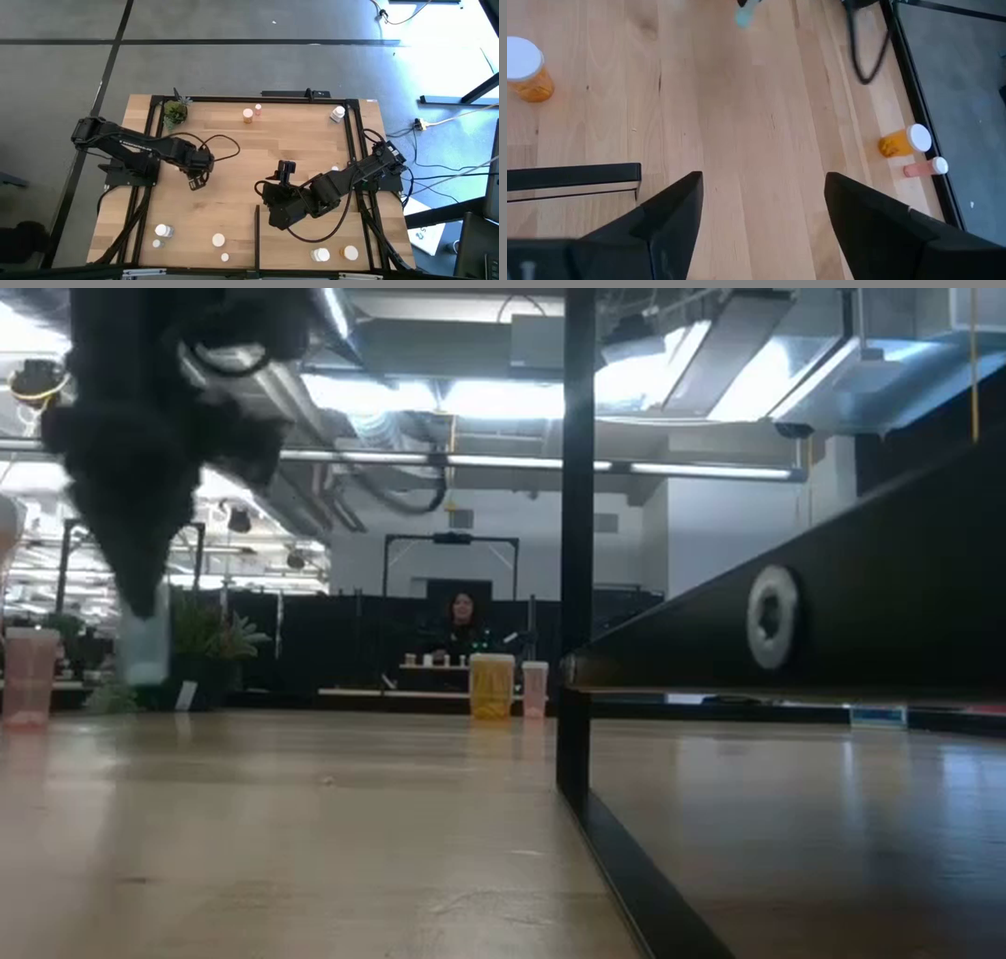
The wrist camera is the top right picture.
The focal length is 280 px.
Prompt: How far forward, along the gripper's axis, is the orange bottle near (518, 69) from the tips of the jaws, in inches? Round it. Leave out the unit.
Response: 7

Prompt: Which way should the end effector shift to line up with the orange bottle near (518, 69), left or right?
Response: left

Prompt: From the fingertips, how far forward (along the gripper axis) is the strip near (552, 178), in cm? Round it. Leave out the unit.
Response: 4

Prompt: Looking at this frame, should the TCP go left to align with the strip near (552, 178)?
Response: yes

